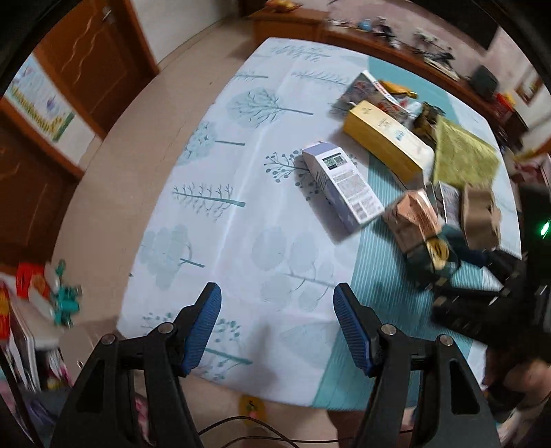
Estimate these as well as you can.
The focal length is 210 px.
What's the depth to the spot at pixel (342,137), in centimeters? Round it.
24 cm

Please estimate how far the yellow box at (387,145) lies from the spot at pixel (223,159). (in centimeters) Round it.
19 cm

The spot at pixel (138,217): how much farther than the white carton at (343,186), in centimeters? Round it.
70 cm

